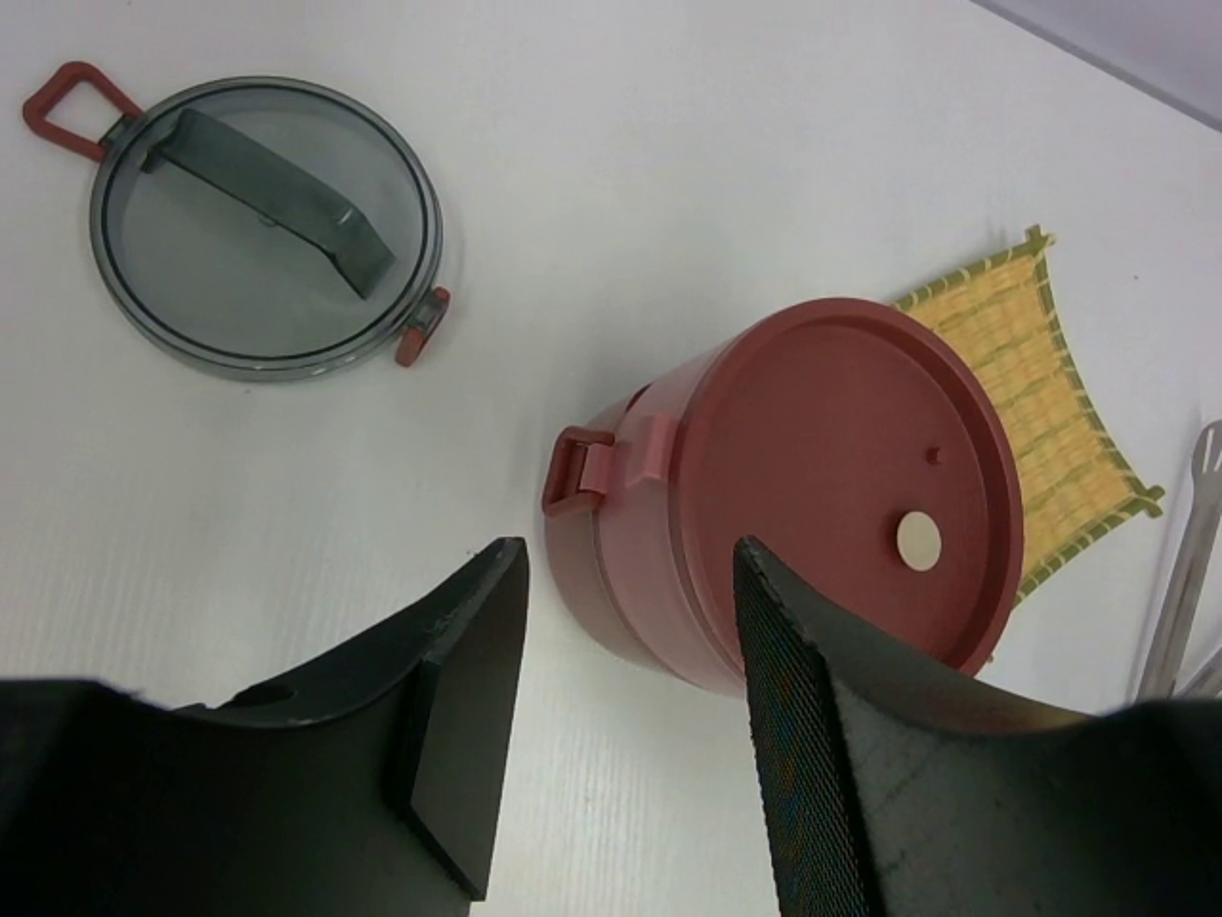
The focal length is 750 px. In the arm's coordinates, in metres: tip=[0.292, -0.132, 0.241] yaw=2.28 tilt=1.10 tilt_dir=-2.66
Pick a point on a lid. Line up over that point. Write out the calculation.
Lid: at (837, 428)
Going straight down, the gripper lands at: (437, 580)
Error right in the image ~ 0.108 m
Error up in the image ~ 0.049 m
Image right, in the arm's axes = (cos(yaw), sin(yaw)) = (cos(2.28), sin(2.28)) = (-0.651, 0.759)
Image up, in the arm's axes = (-sin(yaw), cos(yaw)) = (-0.759, -0.651)
Move = error right * image right + error up * image up = 0.108 * (-0.651, 0.759) + 0.049 * (-0.759, -0.651) = (-0.107, 0.050) m
Goal = tip + move = (0.292, -0.132) + (-0.107, 0.050) = (0.185, -0.082) m
Length of the move = sqrt((-0.107)**2 + 0.050**2) = 0.118 m
Lined up before moving (within 0.02 m)? 0.118 >= 0.02, so no
